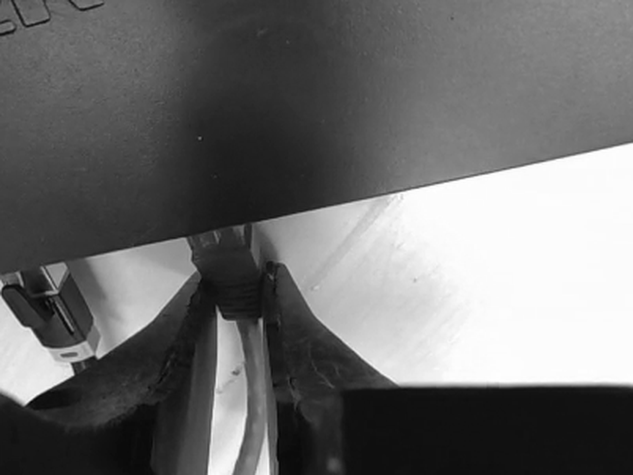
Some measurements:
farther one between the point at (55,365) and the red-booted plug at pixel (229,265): the point at (55,365)
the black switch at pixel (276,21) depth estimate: 90 millimetres
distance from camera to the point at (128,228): 111 millimetres
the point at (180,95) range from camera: 95 millimetres
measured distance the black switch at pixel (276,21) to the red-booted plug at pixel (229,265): 59 millimetres
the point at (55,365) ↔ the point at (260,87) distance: 114 millimetres
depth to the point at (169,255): 150 millimetres
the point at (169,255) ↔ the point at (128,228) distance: 39 millimetres
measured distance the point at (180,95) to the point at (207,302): 43 millimetres
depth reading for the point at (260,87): 96 millimetres
